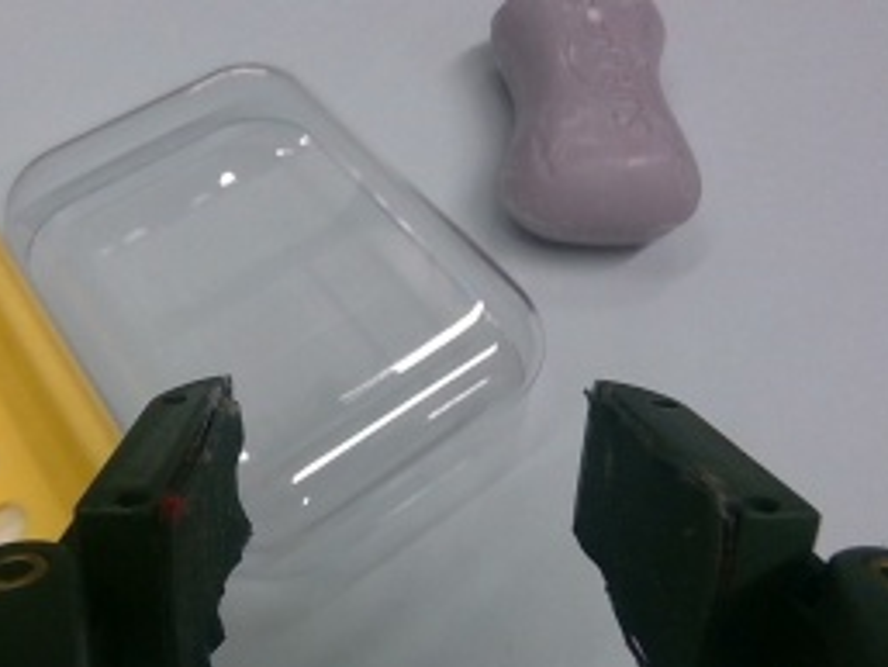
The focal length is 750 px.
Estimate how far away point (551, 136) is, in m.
0.190
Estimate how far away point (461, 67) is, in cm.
24.4
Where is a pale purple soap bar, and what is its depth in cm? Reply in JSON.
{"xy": [599, 174], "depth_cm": 18.6}
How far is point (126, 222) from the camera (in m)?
0.215
